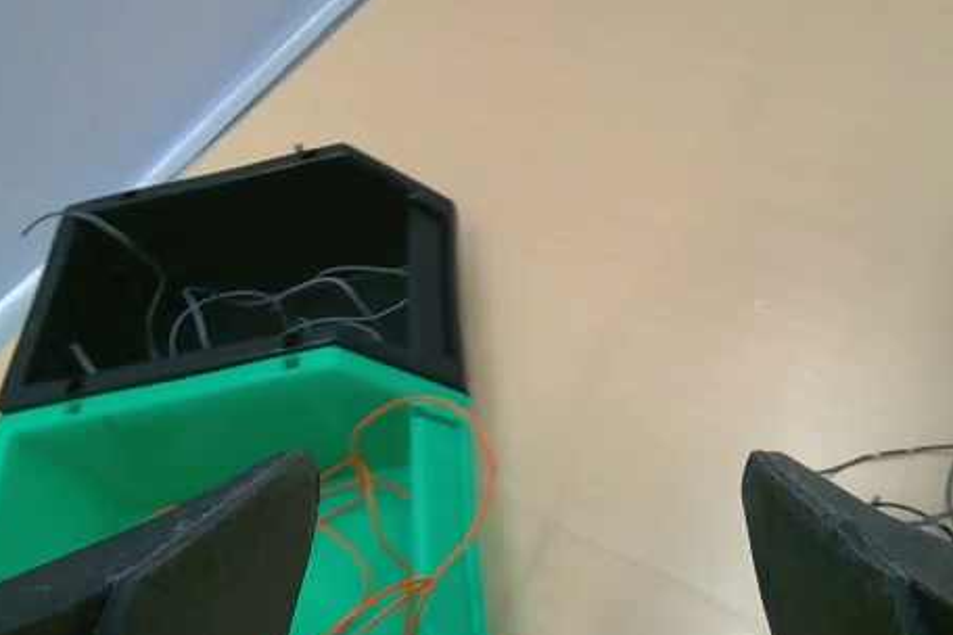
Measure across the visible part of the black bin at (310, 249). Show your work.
Actual size ≈ 17.8 cm
Edge pixels: (40, 285), (454, 264)
Apparent size = sqrt((454 - 40)^2 + (285 - 264)^2) = 415 px
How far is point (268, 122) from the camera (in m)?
0.535
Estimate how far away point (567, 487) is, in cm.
34.4
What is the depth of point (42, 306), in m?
0.342
